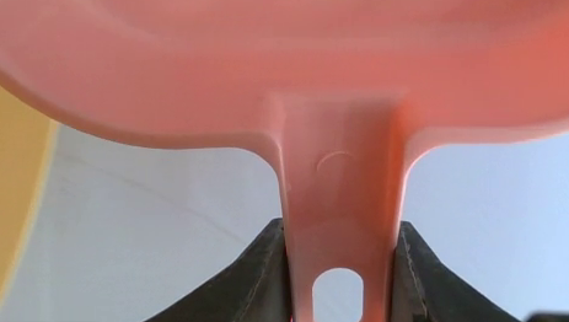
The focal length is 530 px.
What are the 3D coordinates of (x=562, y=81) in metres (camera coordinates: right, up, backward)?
(0.054, 0.016, -0.098)

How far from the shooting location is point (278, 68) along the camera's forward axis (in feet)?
0.364

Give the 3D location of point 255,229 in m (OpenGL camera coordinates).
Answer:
(-0.010, -0.025, -0.192)

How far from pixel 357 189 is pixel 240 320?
0.040 m

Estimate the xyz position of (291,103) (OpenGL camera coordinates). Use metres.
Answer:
(0.002, 0.011, -0.103)

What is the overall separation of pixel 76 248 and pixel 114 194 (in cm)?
2.4

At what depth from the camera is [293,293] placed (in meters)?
0.121

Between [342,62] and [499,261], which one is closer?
[342,62]

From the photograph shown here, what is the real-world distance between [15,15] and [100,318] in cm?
12.8

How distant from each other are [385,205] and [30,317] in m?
0.147

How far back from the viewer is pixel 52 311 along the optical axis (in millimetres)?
194

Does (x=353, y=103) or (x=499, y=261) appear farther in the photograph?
(x=499, y=261)

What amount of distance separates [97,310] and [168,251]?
1.32 inches

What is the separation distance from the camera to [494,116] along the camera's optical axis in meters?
0.098

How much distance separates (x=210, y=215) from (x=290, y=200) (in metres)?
0.084

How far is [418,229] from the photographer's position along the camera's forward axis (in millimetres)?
194

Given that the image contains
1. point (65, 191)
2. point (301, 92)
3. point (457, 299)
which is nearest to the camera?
point (457, 299)

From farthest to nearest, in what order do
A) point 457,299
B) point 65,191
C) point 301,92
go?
point 65,191, point 301,92, point 457,299

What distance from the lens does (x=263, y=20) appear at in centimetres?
11.3

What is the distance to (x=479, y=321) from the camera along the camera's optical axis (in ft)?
0.239

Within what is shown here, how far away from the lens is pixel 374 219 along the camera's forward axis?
0.362 ft

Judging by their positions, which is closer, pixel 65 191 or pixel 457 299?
pixel 457 299

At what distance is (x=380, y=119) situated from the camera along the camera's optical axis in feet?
0.335
